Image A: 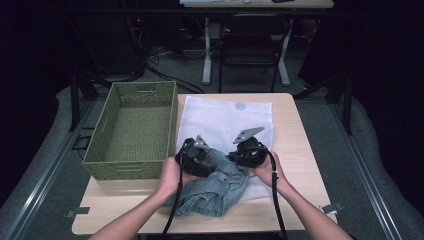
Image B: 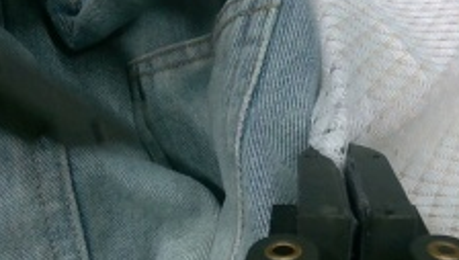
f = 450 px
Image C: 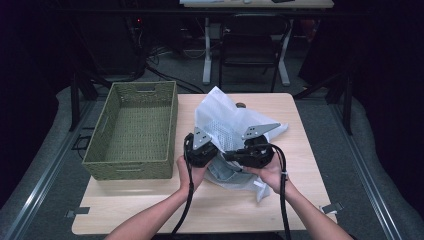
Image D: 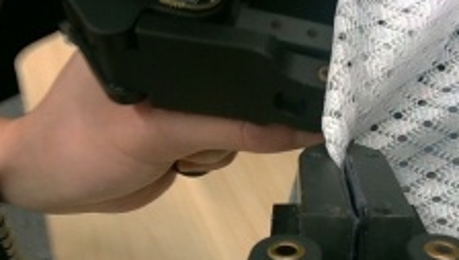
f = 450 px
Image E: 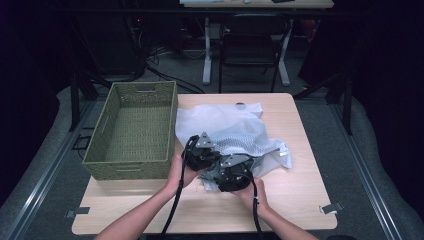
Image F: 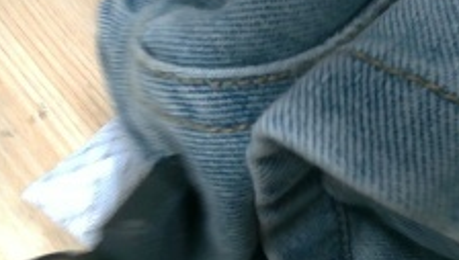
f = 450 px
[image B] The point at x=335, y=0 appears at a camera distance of 14.9 cm.
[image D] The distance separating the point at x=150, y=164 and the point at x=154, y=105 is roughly 3.0 cm.
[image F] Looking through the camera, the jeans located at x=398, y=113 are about 6.6 cm away.
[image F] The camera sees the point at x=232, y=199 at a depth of 8.2 cm.
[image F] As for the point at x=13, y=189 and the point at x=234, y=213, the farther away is the point at x=13, y=189.
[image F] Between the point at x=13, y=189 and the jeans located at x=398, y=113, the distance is 11.6 cm.
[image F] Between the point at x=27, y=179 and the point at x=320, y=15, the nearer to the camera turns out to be the point at x=320, y=15.
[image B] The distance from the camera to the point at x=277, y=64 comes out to 13.8 cm.
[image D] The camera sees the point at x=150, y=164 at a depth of 15.9 cm.
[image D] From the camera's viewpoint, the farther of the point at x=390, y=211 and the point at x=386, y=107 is the point at x=386, y=107.
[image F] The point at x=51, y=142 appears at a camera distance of 14.6 cm.
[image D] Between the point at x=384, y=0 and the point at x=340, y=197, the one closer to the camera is the point at x=340, y=197.
